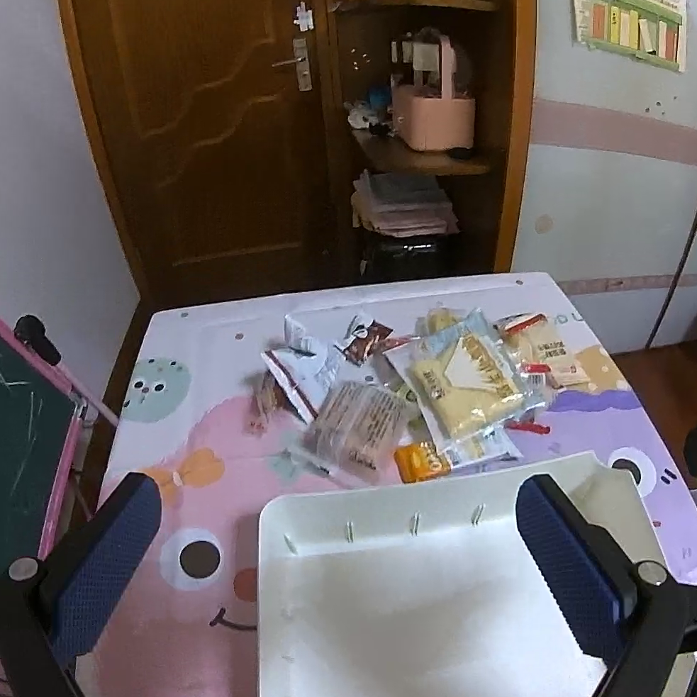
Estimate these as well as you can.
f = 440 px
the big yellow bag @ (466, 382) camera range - 17.7 inches
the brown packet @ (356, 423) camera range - 17.0 inches
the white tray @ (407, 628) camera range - 12.4 inches
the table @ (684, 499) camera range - 13.9 inches
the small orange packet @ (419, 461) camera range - 16.7 inches
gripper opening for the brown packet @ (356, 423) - 3.5 inches
